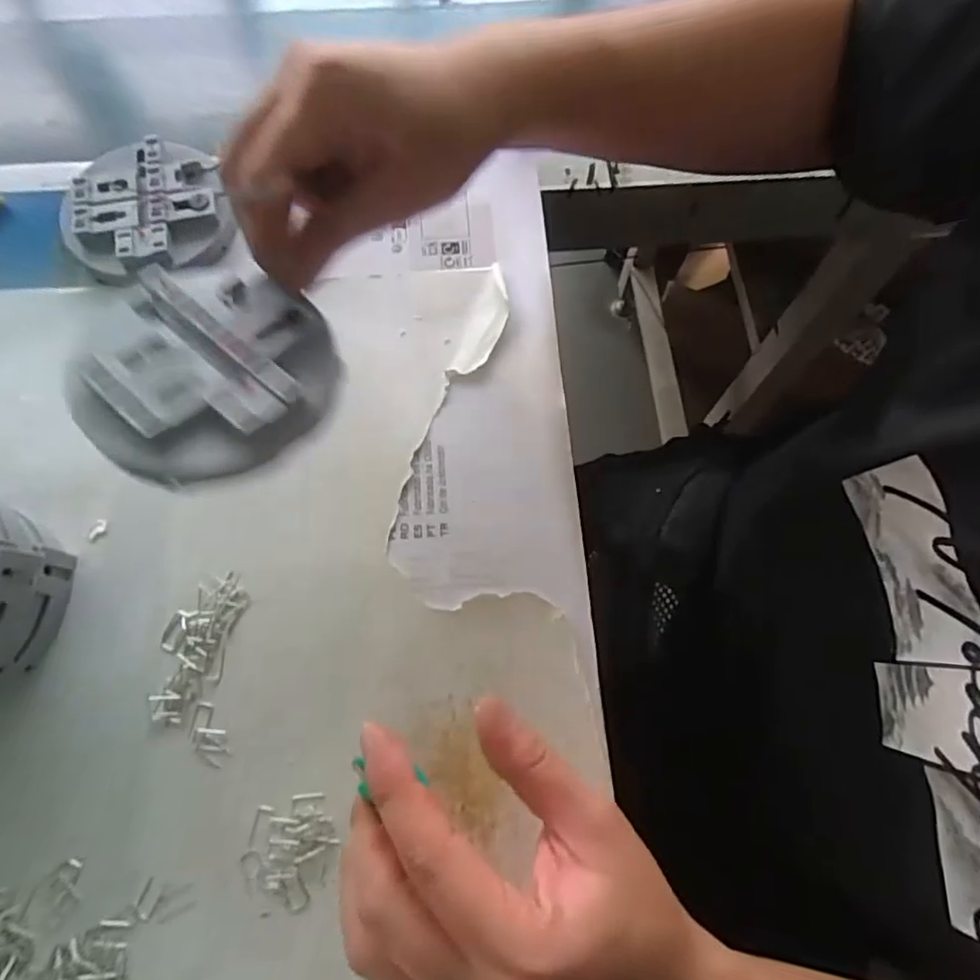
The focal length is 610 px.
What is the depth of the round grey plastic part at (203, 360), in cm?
24.5
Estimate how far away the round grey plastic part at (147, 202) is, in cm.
38.5
